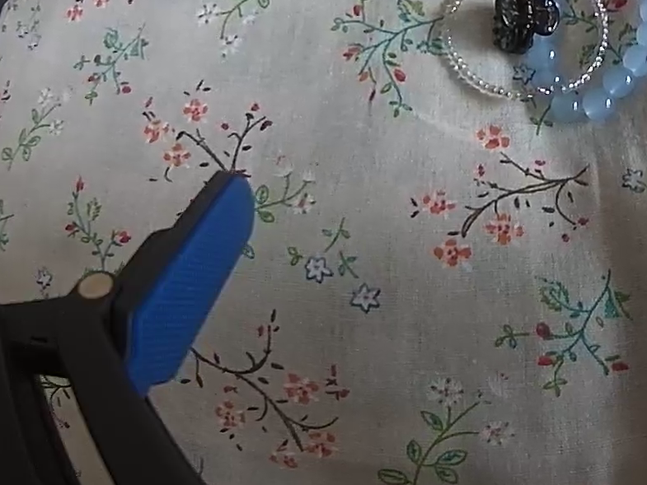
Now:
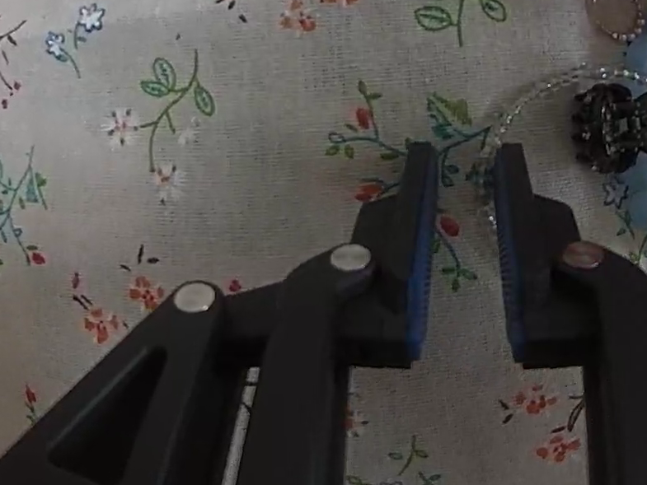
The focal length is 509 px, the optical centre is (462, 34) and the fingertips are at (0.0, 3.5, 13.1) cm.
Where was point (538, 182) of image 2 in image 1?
[464, 54]
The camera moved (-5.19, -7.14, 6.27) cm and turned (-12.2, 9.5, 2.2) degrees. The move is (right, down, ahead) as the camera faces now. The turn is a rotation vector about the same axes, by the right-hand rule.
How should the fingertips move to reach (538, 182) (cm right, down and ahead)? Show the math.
In image 1: (464, 54)
Lens distortion: small
Without the rotation = (464, 54) rotated by (12.2, -9.5, -2.2) degrees = (377, -54)
Parallax in y = -54 - 182 = -236 px
Pixels from centre = -54 - 34 = -88 px
Depth = (focal length × move down - pixels from centre × move ahead) / parallax = (509 × (-7.14) - (-88) × 6.27) / (-236) = (-3634.26 - (-551.76)) / (-236) = -3082.5 / (-236) = 13.1 cm
Right of the camera = (x - centre x) × depth / focal length = (538 - 462) × 13.1 / 509 = 2.0 cm
Down from the camera = (y - centre y) × depth / focal length = (182 - 34) × 13.1 / 509 = 3.8 cm
From the fingertips = (right, down, depth) - fingertips = (2.0, 3.8, 13.1) - (0.0, 3.5, 13.1) = (2.0, 0.3, 0.0) cm
If I closed now, would that point be between the fingertips? maybe
